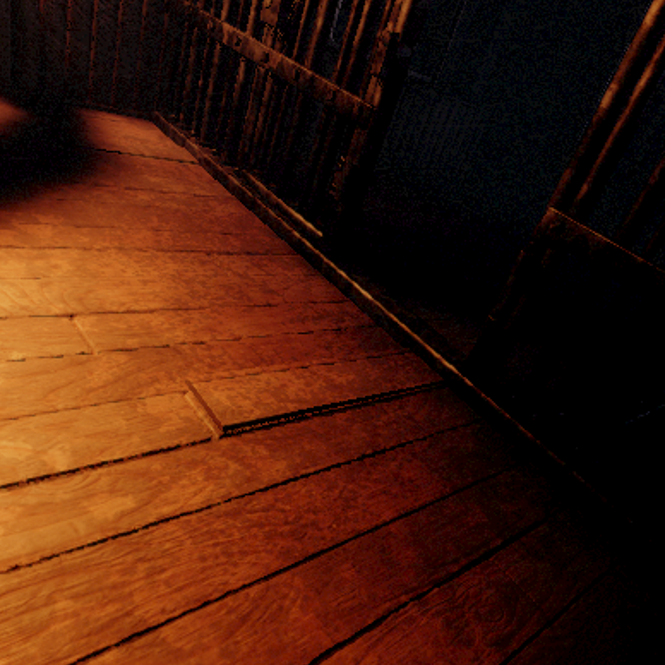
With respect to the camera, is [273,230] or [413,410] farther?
[273,230]

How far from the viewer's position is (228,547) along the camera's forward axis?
138 cm

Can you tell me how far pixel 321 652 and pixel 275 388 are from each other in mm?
952

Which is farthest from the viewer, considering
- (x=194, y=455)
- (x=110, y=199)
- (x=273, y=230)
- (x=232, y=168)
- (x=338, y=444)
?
(x=232, y=168)

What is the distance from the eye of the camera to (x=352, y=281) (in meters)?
2.87

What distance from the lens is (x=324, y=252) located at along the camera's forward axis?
3.08 meters

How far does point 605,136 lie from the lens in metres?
1.90

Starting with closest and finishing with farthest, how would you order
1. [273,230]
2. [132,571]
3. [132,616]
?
[132,616] < [132,571] < [273,230]

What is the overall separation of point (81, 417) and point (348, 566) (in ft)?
2.86

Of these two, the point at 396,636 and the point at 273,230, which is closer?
the point at 396,636

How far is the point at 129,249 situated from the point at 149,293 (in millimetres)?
389

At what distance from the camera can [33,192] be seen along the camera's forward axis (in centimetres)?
279

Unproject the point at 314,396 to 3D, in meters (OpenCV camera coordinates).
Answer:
(-0.06, 0.24, 2.01)

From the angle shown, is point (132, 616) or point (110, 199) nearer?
point (132, 616)

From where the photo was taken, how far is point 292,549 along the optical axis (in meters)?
1.43

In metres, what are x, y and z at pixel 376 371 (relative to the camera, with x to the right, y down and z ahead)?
(0.19, 0.17, 2.30)

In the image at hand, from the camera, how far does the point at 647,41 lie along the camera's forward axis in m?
1.75

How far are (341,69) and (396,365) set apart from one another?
1.60 meters

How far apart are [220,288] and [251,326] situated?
0.31m

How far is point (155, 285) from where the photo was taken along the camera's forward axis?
94.4 inches

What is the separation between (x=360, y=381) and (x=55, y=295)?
1166 mm

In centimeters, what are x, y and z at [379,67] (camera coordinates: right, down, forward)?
(23, -120, 260)

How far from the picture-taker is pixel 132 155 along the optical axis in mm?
3703
